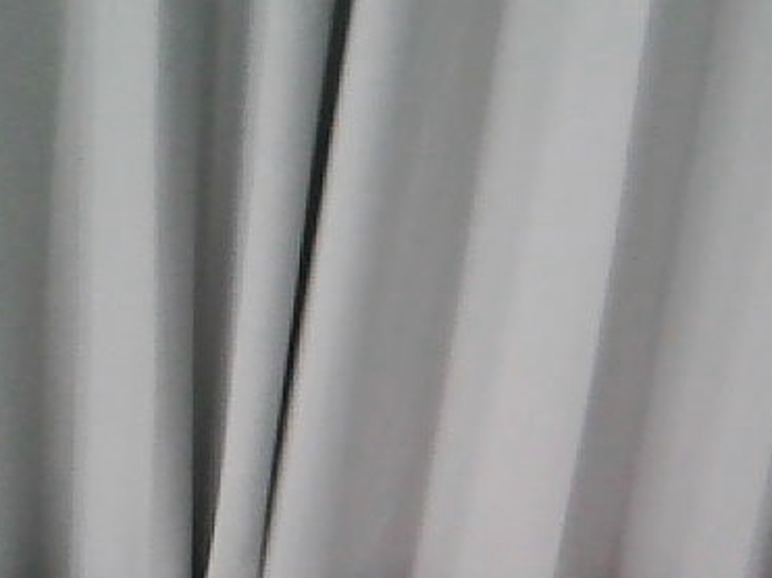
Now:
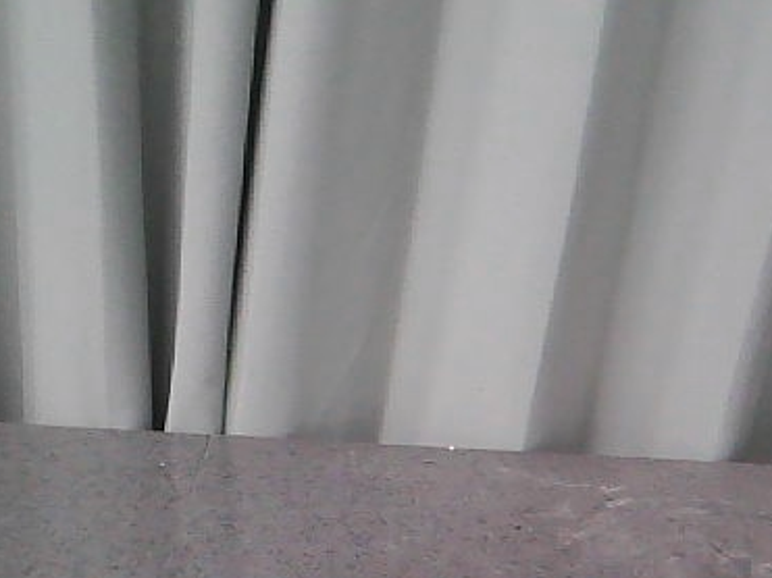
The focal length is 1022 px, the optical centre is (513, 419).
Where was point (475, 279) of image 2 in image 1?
[497, 449]
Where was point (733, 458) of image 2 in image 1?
out of view
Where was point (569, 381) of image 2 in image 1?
[589, 543]
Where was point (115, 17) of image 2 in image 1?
[170, 228]
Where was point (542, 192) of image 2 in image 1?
[557, 368]
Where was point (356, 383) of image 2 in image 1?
[385, 549]
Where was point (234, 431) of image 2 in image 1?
out of view
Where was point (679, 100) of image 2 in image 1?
[682, 282]
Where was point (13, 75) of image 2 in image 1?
[77, 280]
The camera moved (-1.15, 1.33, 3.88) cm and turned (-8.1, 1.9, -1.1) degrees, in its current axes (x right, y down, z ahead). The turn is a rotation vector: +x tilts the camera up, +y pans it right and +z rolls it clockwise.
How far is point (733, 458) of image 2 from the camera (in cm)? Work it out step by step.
Match in image 1: out of view, so can't triangulate
Estimated depth ≈ 86.3 cm
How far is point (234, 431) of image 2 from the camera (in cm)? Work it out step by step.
Match in image 1: out of view, so can't triangulate
Estimated depth ≈ 78.7 cm
